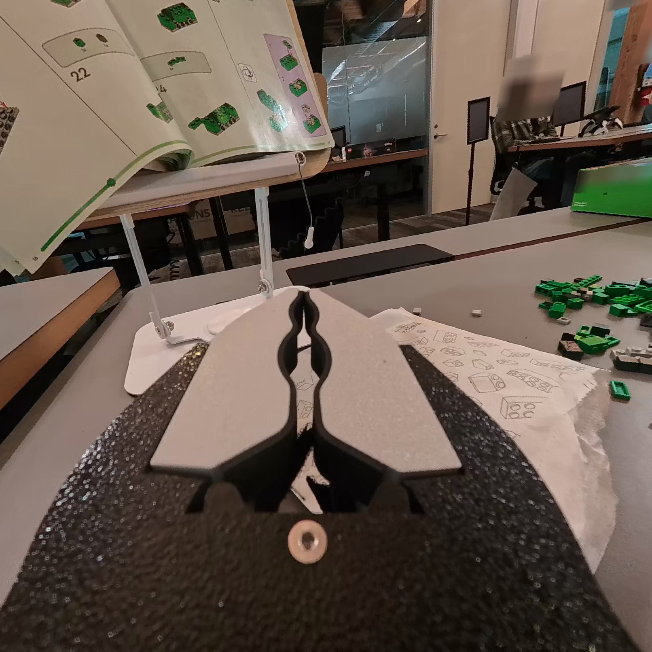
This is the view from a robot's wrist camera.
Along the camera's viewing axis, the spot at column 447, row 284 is 16.6 inches out.
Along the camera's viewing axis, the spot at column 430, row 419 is 3.0 inches out.
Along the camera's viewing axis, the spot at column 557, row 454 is 6.0 inches out.
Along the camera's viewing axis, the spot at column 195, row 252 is 75.1 inches out.
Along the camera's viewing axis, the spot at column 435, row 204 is 166.3 inches out.
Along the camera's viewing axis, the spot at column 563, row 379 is 7.9 inches out.
